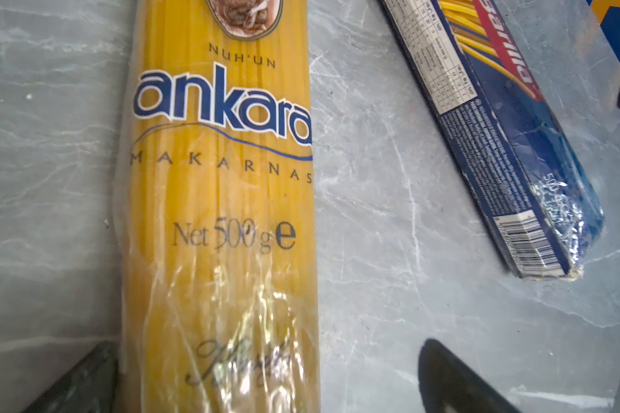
Operator: Suppose the picture is rotated 270 degrees counterclockwise. Is the Barilla pack then in the top or bottom half?
Robot: bottom
Operator: Is the Barilla pack farther from the right or left edge of the photo?
Robot: left
